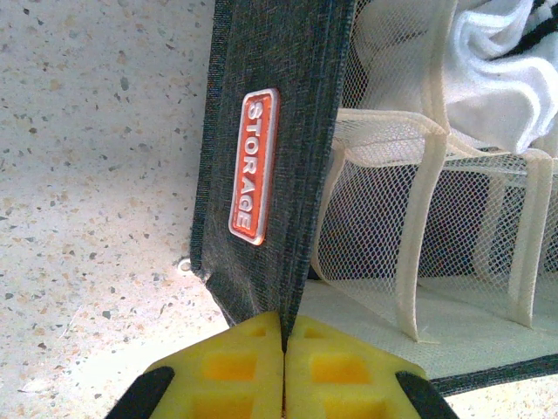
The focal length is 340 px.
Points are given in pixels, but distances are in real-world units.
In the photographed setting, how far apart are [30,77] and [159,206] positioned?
0.072 meters

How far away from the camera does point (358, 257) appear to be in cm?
17.2

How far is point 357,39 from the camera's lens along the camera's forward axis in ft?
0.515

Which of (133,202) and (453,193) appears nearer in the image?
(133,202)

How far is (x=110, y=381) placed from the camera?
162mm

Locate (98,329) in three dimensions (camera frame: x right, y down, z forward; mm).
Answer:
(-84, 56, 157)

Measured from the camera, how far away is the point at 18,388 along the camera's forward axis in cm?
14.7

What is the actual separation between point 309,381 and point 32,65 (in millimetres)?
155

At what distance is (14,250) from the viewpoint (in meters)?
0.140

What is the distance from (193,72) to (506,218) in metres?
0.188

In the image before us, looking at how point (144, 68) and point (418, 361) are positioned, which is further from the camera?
point (144, 68)

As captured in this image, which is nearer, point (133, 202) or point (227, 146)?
point (227, 146)

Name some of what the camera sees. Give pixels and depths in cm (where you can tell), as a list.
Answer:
- orange STORAGE label (254, 166): 10.5 cm
- white sock (488, 61)

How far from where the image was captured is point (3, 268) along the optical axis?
0.457ft

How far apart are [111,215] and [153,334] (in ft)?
0.205

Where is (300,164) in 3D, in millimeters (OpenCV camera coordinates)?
(5, -11, 84)

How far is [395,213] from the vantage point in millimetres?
171

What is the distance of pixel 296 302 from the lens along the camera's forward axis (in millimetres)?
83
